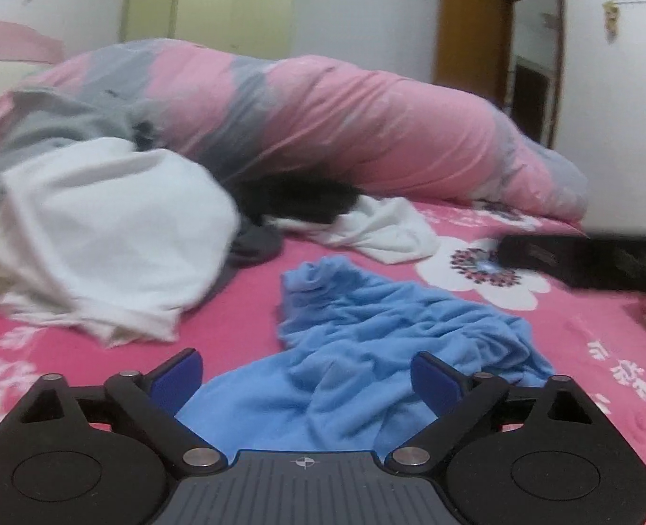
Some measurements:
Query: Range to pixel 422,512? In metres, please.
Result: Around 0.047 m.
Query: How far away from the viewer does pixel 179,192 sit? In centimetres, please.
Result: Its depth is about 37.7 cm.
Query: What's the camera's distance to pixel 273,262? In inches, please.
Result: About 17.7 in.
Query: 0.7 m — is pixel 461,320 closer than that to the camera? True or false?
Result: True.
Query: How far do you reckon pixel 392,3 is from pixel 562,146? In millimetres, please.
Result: It's about 1505 mm.
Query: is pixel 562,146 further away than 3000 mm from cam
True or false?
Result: False.
